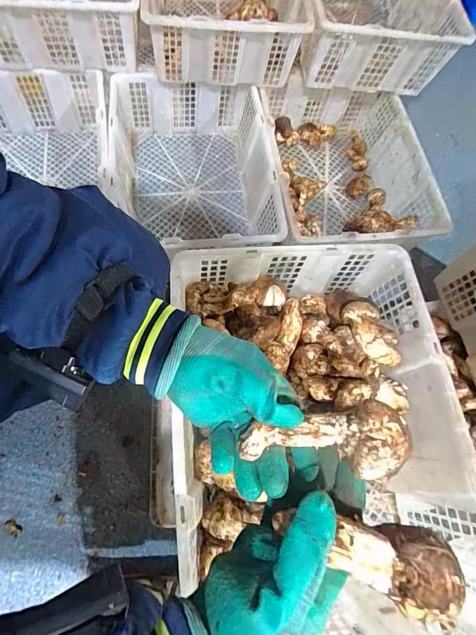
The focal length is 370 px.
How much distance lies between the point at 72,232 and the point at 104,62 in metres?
0.71

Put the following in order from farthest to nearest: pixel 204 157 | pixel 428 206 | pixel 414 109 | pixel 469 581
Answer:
pixel 414 109
pixel 204 157
pixel 428 206
pixel 469 581

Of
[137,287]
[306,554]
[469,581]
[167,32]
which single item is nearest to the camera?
[306,554]

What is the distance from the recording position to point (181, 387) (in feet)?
0.95

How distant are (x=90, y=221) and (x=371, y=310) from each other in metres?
0.40

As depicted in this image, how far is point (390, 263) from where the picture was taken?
0.57m

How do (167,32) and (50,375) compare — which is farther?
(167,32)

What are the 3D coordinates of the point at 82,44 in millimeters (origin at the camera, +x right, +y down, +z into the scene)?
(-324, -568, 699)

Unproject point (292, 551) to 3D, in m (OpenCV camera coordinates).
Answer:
(0.033, 0.144, 0.253)

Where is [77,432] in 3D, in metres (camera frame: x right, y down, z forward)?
(-0.310, 0.216, 0.726)

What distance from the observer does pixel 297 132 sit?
0.97 m

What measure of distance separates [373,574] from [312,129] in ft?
3.23

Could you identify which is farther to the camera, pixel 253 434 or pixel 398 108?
pixel 398 108

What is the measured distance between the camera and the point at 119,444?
73.0cm

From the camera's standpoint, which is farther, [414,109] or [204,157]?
[414,109]

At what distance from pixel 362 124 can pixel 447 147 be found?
272 millimetres

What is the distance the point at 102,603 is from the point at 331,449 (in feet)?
0.63

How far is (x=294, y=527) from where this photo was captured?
0.848ft

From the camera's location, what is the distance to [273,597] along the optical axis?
0.24 metres

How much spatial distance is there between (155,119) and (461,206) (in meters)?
0.84

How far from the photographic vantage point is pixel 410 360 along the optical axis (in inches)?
21.68

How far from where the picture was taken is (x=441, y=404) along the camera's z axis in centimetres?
50.9

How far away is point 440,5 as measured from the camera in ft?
2.58
